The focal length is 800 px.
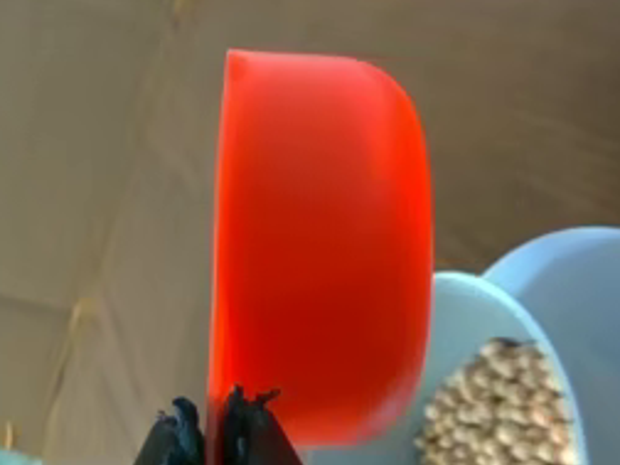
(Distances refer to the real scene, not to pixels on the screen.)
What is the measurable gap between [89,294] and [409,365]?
0.932m

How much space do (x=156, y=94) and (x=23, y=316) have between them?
327mm

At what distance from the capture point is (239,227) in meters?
0.105

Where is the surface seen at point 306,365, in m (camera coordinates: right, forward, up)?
(-0.001, 0.108, -0.017)

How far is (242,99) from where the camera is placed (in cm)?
11.2

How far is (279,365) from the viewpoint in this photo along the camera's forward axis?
10.7cm

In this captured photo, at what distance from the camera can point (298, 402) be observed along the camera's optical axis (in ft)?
0.356

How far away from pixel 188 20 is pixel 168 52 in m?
0.052

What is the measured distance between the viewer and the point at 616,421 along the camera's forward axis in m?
0.209

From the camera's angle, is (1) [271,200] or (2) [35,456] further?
(2) [35,456]

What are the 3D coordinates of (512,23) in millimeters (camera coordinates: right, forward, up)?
(92, 383, 98)

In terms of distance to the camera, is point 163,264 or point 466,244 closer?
point 466,244

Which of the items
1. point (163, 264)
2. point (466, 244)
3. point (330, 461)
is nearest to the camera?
point (330, 461)

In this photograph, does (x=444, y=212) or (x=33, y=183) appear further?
(x=33, y=183)

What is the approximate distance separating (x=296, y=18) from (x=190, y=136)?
0.209 metres

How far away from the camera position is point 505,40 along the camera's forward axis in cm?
38.3

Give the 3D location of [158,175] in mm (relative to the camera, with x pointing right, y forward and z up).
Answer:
(-165, 849, 61)

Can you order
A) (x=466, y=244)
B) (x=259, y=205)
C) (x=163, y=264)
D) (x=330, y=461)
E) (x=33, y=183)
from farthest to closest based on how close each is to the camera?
(x=33, y=183) → (x=163, y=264) → (x=466, y=244) → (x=330, y=461) → (x=259, y=205)

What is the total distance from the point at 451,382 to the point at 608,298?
0.202 feet

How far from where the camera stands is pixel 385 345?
0.110m

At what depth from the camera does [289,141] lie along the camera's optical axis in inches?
4.34

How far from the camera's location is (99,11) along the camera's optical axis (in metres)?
0.901

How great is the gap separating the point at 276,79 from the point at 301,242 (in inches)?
1.00
